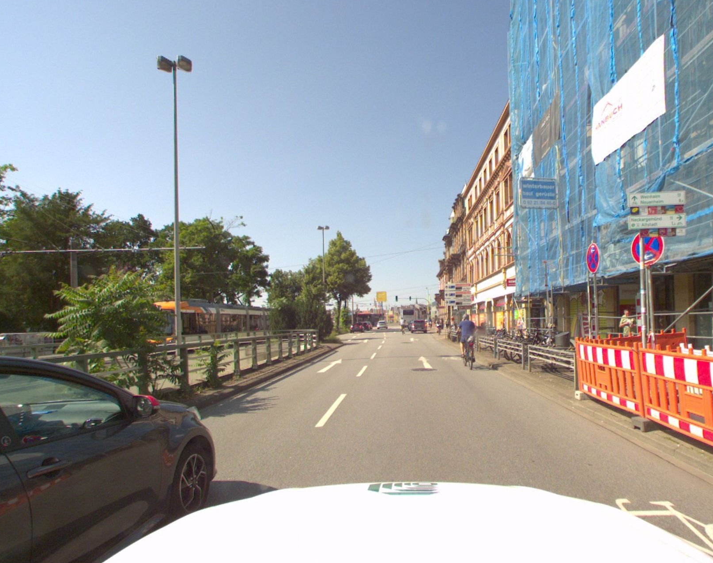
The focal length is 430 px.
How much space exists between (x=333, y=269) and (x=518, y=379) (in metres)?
47.4

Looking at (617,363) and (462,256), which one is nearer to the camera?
(617,363)

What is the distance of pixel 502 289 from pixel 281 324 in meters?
16.9

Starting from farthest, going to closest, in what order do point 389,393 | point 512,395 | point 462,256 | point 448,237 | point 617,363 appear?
point 448,237 → point 462,256 → point 389,393 → point 512,395 → point 617,363

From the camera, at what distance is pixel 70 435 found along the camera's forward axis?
2476 mm

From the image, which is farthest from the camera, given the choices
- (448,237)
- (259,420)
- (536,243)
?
(448,237)

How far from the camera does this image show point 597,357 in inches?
256

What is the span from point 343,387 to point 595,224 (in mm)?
8759

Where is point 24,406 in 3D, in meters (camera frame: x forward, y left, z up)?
(2.29, 1.66, -0.63)

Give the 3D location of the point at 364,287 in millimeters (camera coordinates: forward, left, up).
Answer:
(60063, -1352, -967)

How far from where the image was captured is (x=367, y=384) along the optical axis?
10.5 metres

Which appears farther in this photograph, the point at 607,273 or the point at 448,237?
the point at 448,237

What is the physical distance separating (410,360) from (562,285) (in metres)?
6.35

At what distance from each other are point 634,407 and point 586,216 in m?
9.06

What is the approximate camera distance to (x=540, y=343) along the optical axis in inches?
501

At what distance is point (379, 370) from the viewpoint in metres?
13.3

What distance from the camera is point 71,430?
251 cm

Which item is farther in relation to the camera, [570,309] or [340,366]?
[570,309]

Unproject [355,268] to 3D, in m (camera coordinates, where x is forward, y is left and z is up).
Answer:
(57.81, -0.20, 1.53)

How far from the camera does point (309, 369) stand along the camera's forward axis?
617 inches

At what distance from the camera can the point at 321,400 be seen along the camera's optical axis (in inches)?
343

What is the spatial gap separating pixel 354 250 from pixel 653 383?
54425 mm

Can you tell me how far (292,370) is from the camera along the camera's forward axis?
15483 mm
